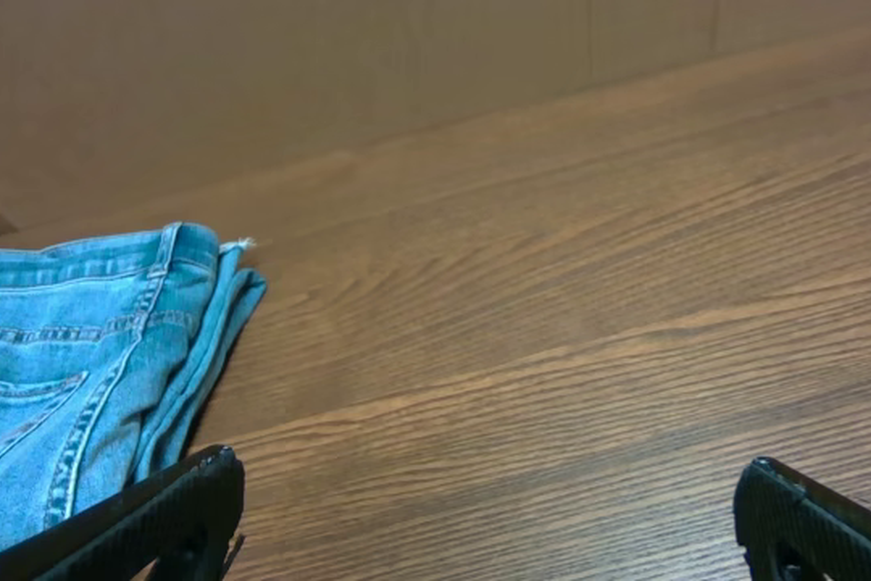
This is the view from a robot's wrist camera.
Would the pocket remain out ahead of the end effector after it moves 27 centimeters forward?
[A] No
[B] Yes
A

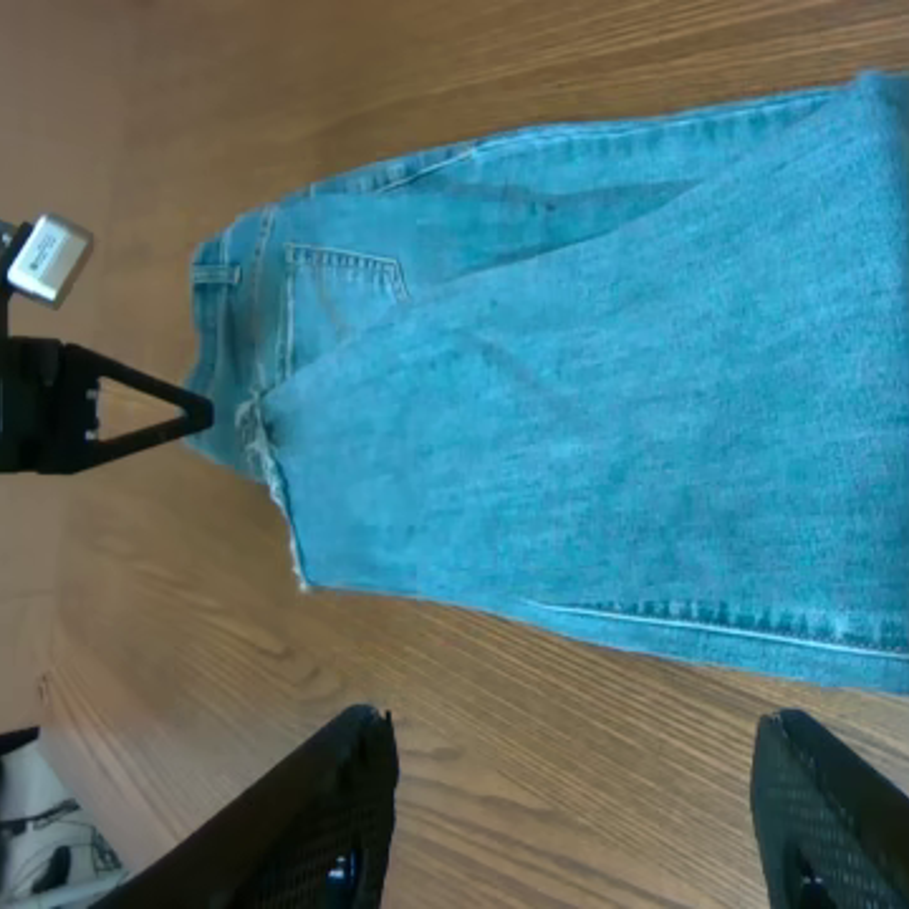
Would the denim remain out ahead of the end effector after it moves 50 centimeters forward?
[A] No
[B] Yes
A

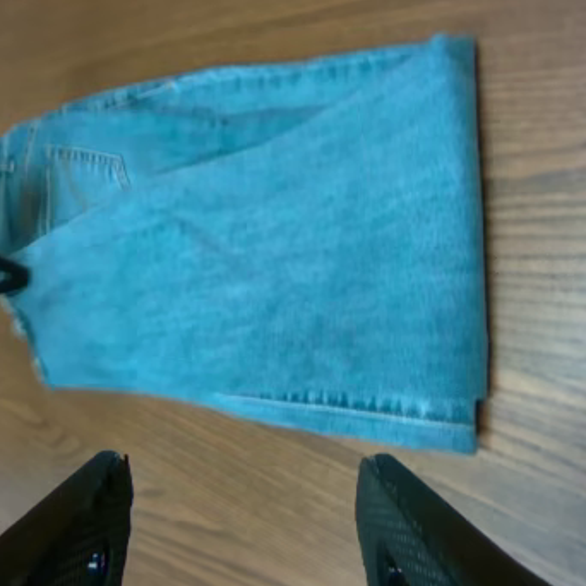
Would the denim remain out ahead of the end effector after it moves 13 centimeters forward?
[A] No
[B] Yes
B

